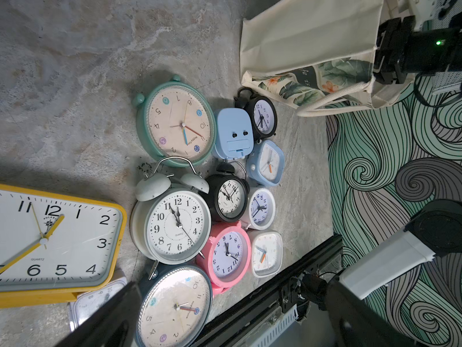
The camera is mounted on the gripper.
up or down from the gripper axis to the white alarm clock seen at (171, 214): Down.
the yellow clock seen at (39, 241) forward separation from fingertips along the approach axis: 9 cm.
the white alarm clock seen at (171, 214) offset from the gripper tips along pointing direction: 17 cm.
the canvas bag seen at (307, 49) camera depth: 33 cm.
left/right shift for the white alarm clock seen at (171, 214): 9 cm to the left.
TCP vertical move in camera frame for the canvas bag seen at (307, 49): Up.
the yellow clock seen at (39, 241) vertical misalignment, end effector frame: 6 cm down.
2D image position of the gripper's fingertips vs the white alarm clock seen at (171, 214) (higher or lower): Lower.
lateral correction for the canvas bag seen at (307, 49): Right.
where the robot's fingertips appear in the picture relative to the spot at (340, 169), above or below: Below.
